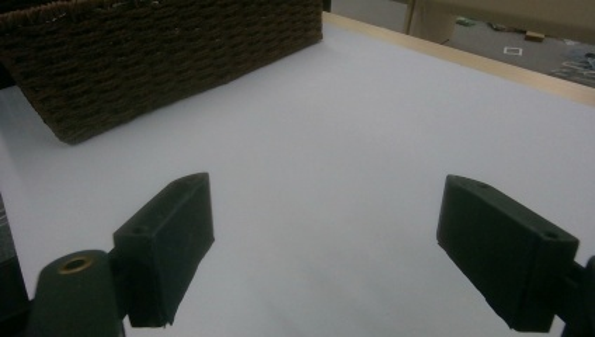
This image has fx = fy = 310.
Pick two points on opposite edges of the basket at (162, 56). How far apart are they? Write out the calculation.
Physical size ≈ 36.7 cm
Opposite edges: (19, 87), (321, 14)
Size in the image = sqrt((321 - 19)^2 + (87 - 14)^2) = 311 px
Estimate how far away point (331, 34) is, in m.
0.496
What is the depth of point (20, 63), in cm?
26.0
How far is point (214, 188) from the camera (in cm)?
26.1
